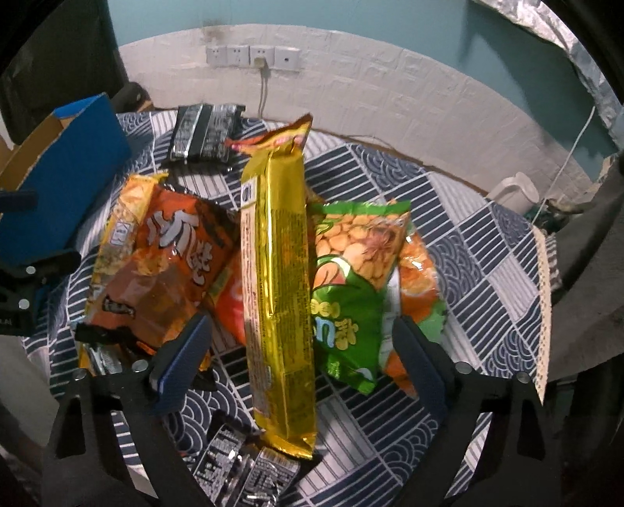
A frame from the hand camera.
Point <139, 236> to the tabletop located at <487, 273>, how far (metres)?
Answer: 0.354 m.
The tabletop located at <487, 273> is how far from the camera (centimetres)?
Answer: 22.4 cm.
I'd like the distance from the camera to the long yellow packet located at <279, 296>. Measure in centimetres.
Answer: 13.2 cm.
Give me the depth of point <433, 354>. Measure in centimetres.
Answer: 7.3 cm.
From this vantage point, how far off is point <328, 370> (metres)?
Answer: 0.161 m.
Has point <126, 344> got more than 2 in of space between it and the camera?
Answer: Yes.
